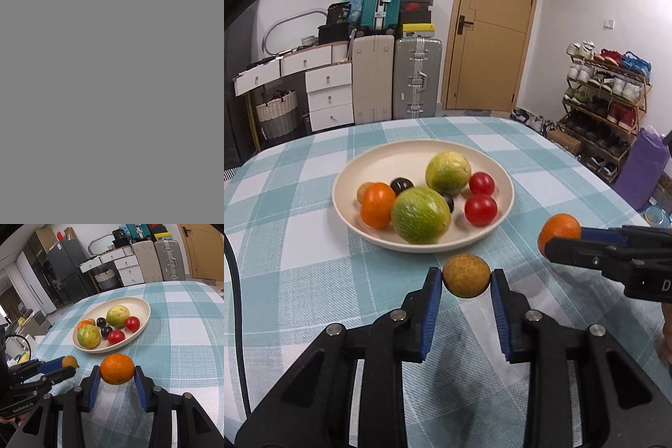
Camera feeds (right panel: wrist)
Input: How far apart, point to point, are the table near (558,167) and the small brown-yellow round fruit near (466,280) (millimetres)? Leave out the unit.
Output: 320
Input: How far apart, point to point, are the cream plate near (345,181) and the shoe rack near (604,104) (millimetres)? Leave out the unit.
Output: 1756
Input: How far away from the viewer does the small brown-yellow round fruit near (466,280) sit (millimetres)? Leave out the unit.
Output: 115
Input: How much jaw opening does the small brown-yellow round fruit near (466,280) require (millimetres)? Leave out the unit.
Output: 27
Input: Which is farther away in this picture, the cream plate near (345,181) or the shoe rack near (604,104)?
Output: shoe rack
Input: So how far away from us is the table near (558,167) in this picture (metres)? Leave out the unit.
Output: 0.357
